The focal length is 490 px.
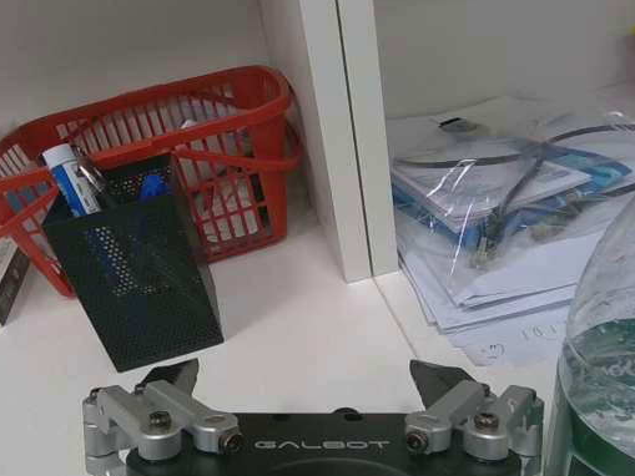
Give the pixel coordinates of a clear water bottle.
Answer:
[624, 369]

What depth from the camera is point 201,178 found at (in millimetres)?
350

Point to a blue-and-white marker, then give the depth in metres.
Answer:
(71, 182), 0.286 metres

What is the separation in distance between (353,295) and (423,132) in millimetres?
225

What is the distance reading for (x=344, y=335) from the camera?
0.299 metres

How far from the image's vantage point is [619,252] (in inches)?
4.88

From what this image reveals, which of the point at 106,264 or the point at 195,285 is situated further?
the point at 195,285

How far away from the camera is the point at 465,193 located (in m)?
0.330

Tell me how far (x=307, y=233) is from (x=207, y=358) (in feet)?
0.496

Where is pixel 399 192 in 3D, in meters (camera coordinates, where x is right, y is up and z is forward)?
(0.060, 0.033, 0.370)

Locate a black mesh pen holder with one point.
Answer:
(139,262)

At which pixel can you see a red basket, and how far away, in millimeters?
(182,143), 328 millimeters

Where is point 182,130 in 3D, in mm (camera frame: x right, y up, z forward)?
(-91, 73, 325)

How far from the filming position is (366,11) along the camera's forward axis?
261 mm

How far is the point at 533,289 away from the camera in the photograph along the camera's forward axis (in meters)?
0.292

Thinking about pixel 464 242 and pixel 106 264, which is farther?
pixel 464 242

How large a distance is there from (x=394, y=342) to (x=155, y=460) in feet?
0.643

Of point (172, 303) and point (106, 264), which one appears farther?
point (172, 303)

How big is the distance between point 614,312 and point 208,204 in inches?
11.44

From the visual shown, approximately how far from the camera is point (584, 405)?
5.42 inches

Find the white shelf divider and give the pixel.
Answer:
(324, 106)

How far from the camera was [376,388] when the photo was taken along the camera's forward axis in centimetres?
26.1
